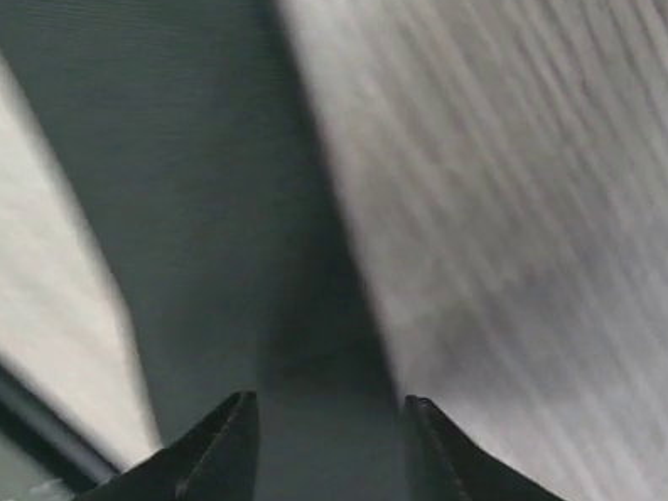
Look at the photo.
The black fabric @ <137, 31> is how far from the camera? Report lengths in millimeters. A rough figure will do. Its depth is about 115 millimetres.
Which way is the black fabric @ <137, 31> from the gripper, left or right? It's left for the black fabric @ <137, 31>.
